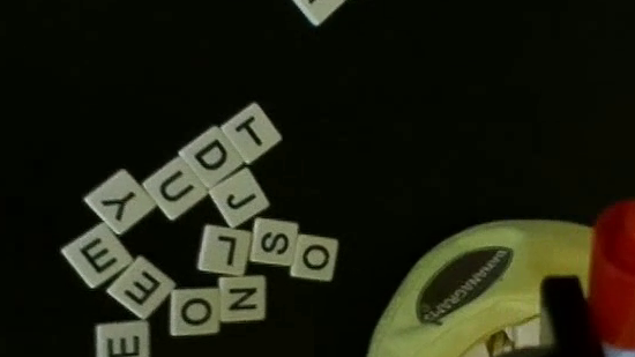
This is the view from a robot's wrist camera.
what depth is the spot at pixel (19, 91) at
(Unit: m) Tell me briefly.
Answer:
The spot at pixel (19, 91) appears at a camera distance of 0.332 meters.
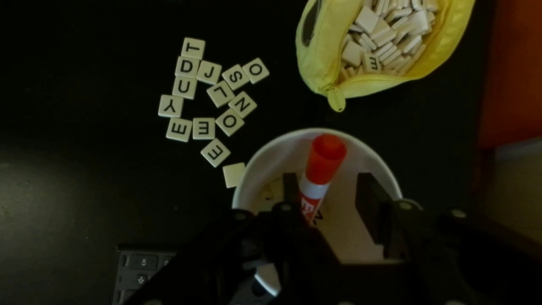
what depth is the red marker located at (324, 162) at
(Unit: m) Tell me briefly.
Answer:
The red marker located at (324, 162) appears at a camera distance of 0.151 meters.
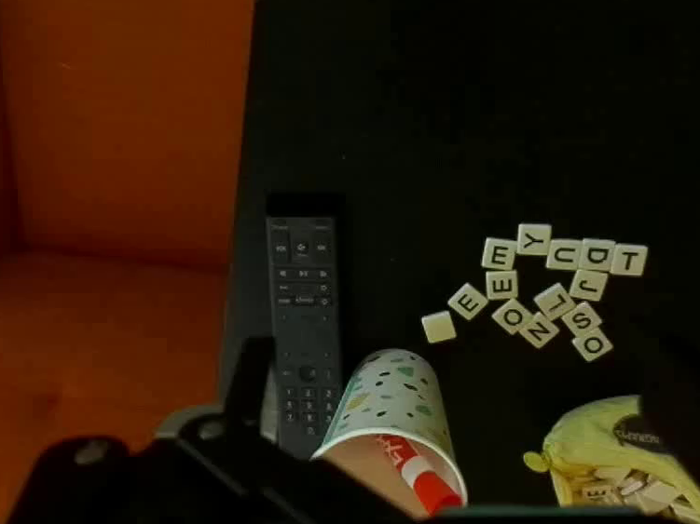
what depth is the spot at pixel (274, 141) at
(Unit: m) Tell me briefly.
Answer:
The spot at pixel (274, 141) appears at a camera distance of 0.410 meters.
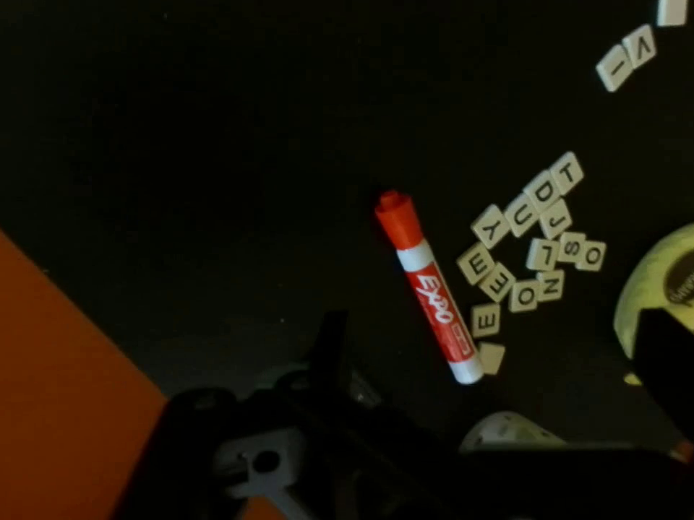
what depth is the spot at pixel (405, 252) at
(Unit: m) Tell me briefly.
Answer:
The spot at pixel (405, 252) appears at a camera distance of 0.265 meters.
